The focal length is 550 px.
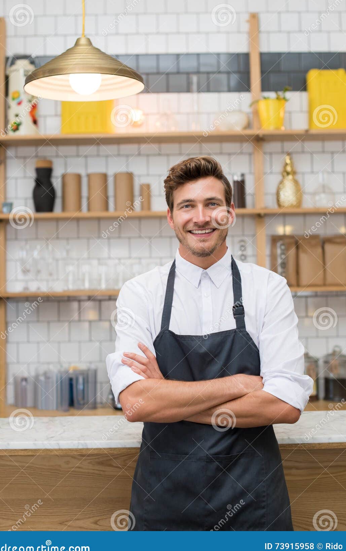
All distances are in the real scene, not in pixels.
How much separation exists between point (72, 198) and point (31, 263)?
0.52 m

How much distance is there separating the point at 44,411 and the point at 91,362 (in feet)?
1.57

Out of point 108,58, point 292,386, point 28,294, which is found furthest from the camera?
point 28,294

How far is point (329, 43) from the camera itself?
3906mm

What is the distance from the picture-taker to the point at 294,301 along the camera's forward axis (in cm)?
383

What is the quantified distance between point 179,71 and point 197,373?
2.81 m

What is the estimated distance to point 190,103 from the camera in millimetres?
3879

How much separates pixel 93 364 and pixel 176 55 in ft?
7.35

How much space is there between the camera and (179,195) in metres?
1.78

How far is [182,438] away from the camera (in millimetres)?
1617

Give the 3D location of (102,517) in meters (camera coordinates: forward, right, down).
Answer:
(1.85, -0.24, 0.81)

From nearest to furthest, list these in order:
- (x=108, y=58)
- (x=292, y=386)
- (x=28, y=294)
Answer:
(x=292, y=386) → (x=108, y=58) → (x=28, y=294)

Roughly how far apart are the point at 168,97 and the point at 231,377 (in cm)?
275

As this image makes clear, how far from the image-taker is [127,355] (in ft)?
5.47

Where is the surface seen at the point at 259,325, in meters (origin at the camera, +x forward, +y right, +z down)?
(1.72, 0.27, 0.16)

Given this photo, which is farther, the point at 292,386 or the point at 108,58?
the point at 108,58

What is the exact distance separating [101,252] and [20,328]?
2.55 ft

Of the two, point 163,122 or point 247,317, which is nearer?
point 247,317

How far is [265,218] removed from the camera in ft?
12.6

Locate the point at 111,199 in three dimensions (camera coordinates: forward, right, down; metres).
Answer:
(3.84, -0.43, -0.52)

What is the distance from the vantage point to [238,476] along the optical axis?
62.0 inches

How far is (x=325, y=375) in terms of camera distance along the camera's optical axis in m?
3.67
